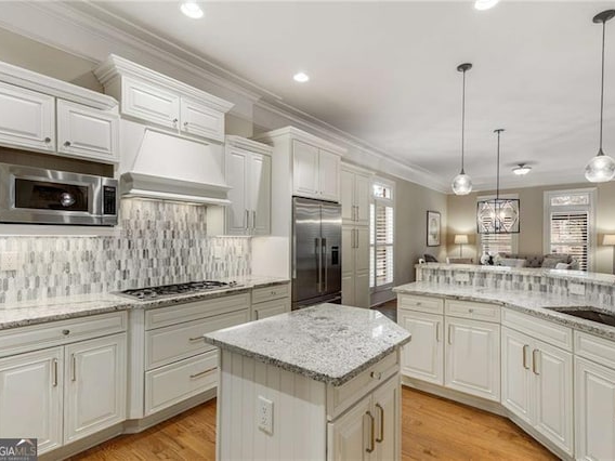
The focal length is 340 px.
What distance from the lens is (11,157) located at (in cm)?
225

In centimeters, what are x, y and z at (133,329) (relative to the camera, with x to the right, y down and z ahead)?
(-123, 70, 243)

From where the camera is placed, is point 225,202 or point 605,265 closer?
point 225,202

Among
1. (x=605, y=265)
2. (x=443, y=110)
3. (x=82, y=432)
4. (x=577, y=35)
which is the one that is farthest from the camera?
(x=605, y=265)

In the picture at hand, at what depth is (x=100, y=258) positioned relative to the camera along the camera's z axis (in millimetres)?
2708

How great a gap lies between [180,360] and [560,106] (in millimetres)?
4966

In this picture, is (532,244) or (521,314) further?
(532,244)

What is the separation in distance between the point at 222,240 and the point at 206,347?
1192mm

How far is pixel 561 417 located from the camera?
209 centimetres

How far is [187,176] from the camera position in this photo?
290cm

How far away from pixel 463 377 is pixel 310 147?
278 cm

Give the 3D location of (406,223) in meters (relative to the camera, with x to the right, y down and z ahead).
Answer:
(2.24, -0.16, 7.56)

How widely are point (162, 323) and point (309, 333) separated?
4.52ft

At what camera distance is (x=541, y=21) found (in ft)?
7.95

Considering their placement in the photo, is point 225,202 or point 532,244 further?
point 532,244

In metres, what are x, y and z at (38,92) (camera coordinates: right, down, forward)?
(-1.68, -0.86, 2.15)

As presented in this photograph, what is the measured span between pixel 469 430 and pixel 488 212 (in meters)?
6.96

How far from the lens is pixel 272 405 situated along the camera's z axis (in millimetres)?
1414

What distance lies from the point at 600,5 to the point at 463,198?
24.9 feet

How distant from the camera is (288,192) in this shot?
143 inches

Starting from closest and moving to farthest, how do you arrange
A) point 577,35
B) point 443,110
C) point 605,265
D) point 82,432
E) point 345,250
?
1. point 82,432
2. point 577,35
3. point 443,110
4. point 345,250
5. point 605,265

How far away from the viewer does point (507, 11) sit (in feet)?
7.64

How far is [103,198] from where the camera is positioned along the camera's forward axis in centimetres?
241
